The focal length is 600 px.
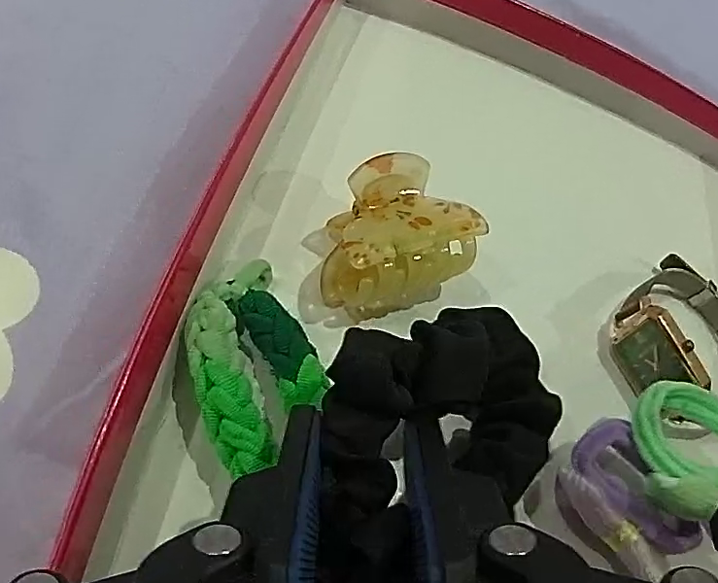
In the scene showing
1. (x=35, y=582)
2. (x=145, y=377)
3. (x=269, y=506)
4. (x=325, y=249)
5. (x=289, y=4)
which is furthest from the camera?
(x=289, y=4)

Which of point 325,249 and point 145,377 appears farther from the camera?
point 325,249

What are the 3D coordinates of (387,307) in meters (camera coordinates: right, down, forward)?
(0.008, 0.004, 0.161)

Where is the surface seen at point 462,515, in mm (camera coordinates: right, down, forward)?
(16, 35, 87)

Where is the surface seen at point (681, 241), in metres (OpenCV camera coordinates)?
(0.130, -0.019, 0.217)

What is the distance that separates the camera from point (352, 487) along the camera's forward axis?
4.63 inches

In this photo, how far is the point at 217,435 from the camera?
0.413ft

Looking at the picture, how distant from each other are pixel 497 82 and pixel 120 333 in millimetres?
173

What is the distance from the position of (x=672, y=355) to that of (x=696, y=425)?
0.087 feet

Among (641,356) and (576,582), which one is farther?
(641,356)

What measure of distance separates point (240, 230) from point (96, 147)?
47 millimetres

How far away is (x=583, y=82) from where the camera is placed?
23.4cm

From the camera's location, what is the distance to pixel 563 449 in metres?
0.16

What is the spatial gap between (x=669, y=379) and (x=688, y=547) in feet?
0.17

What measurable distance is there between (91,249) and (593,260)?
159mm

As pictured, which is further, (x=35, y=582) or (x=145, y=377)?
(x=145, y=377)

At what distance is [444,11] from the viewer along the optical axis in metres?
0.22

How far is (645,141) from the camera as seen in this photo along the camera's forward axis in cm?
23.9

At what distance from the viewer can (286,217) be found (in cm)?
17.1

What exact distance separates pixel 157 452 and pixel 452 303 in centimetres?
9.2

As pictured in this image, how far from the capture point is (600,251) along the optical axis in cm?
20.1

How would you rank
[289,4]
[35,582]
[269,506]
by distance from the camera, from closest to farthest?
[35,582], [269,506], [289,4]

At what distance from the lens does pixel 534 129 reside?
0.722 feet
